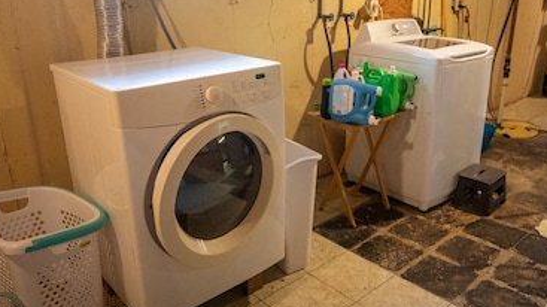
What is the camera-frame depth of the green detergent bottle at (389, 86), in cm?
243.4
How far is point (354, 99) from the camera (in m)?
2.330
